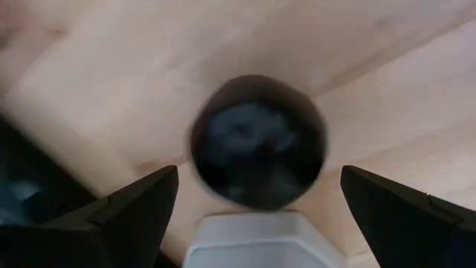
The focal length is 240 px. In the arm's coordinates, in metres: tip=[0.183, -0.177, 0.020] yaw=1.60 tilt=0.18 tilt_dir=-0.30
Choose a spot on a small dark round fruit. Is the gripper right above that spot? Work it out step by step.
Small dark round fruit: pixel (256, 149)
Spot straight below the gripper: (262, 178)
Error right in the image ≈ -0.003 m
Error up in the image ≈ 0.025 m
Image right, in the arm's axes = (cos(yaw), sin(yaw)) = (cos(1.60), sin(1.60)) = (-0.029, 1.000)
Image up, in the arm's axes = (-sin(yaw), cos(yaw)) = (-1.000, -0.029)
Move = error right · image right + error up · image up = -0.003 · (-0.029, 1.000) + 0.025 · (-1.000, -0.029) = (-0.025, -0.004) m
Target = tip + move = (0.183, -0.177) + (-0.025, -0.004) = (0.158, -0.181) m
Distance to move = √((-0.025)² + (-0.004)²) = 0.025 m
Lined up (within 0.02 m)? 0.025 ≥ 0.02, so no
